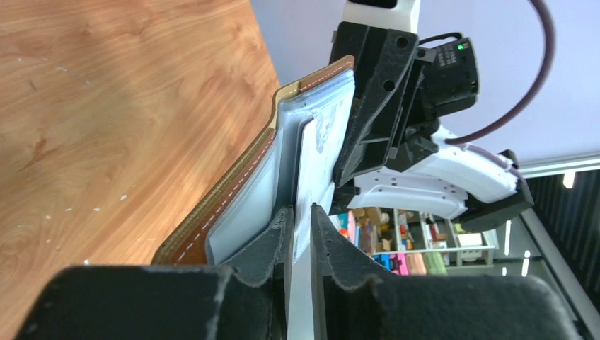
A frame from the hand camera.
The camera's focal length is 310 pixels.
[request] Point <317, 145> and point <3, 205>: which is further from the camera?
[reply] point <3, 205>
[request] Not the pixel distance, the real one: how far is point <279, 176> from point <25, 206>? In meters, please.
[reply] 0.185 metres
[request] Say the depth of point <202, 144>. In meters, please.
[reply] 0.383 metres
